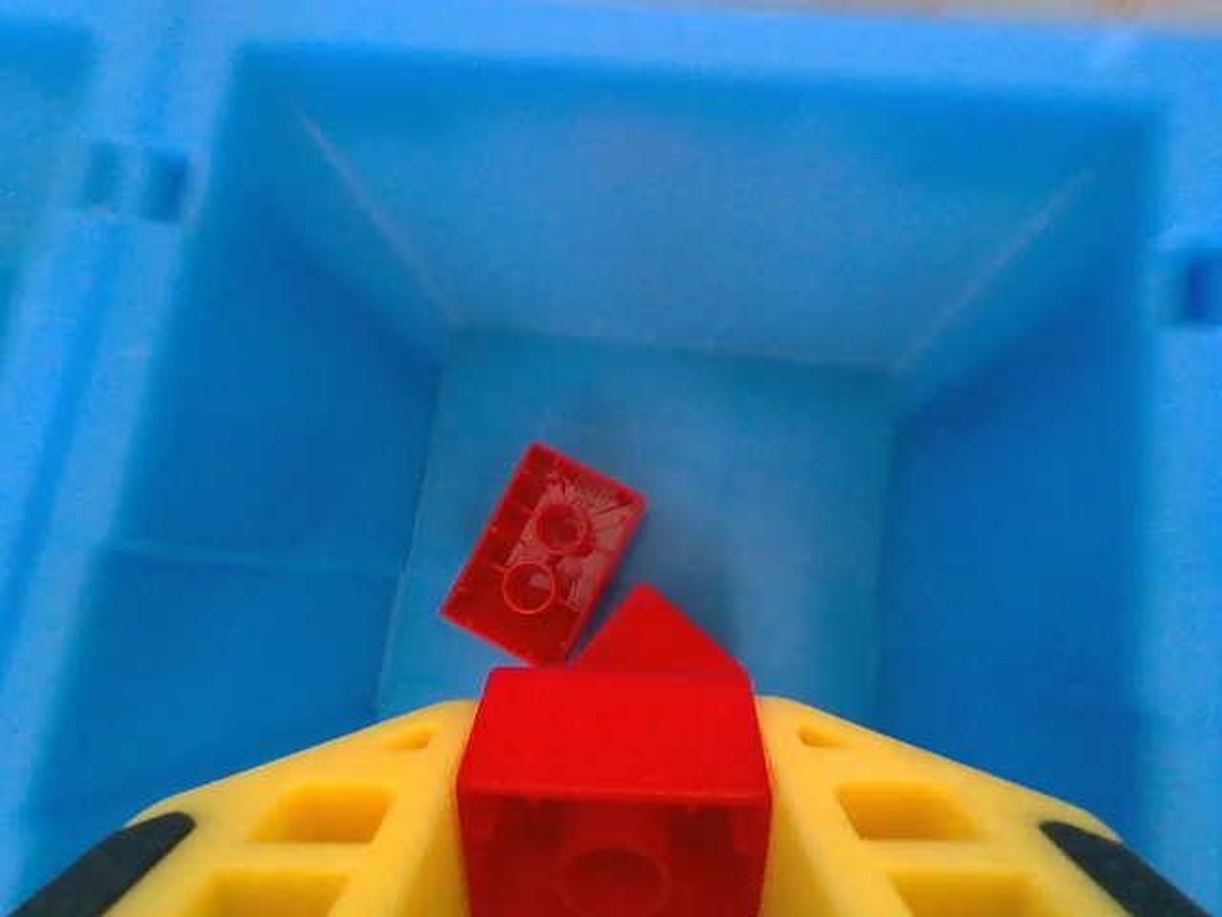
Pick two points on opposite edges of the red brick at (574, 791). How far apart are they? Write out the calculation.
Real span ≈ 3.0 cm
Opposite edges: (457, 791), (770, 791)
Span in pixels = 770 − 457 = 313 px
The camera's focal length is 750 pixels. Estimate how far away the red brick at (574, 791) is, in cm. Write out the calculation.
Depth = focal length × real span ÷ span in pixels = 750 × 3.0 ÷ 313 = 7.2 cm
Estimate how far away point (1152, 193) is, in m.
0.10
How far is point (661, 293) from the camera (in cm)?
17.7
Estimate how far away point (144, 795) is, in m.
0.12
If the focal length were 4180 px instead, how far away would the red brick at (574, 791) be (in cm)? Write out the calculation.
Depth = focal length × real span ÷ span in pixels = 4180 × 3.0 ÷ 313 = 40.1 cm
